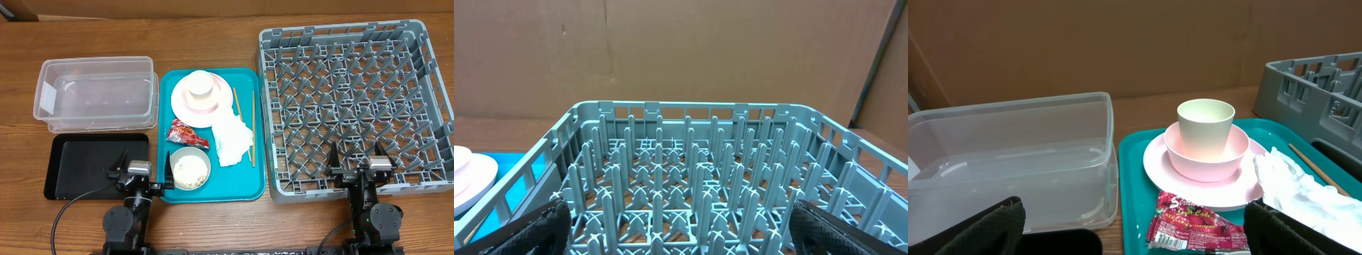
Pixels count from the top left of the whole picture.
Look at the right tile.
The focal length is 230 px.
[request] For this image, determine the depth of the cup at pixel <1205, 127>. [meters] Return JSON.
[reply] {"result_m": 0.292}
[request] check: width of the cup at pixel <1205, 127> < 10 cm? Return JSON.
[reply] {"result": true}
